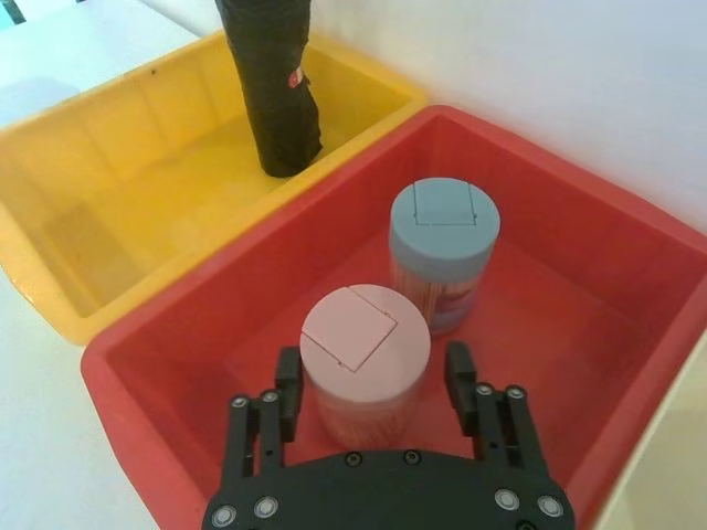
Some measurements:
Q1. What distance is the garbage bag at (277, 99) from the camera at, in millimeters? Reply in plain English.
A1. From the lens, the garbage bag at (277, 99) is about 281 mm away.

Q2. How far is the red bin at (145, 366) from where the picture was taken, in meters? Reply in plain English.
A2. Relative to the camera, the red bin at (145, 366) sits at a depth of 0.201 m.

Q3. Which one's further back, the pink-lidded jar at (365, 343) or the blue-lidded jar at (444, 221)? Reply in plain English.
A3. Between the pink-lidded jar at (365, 343) and the blue-lidded jar at (444, 221), the object deeper in the scene is the blue-lidded jar.

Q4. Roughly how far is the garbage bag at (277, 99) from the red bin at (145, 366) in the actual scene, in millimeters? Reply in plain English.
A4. The actual distance between the garbage bag at (277, 99) and the red bin at (145, 366) is close to 180 mm.

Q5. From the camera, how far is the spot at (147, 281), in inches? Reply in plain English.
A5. The spot at (147, 281) is at a depth of 7.8 in.

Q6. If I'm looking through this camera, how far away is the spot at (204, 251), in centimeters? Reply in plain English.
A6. The spot at (204, 251) appears at a camera distance of 20.8 cm.

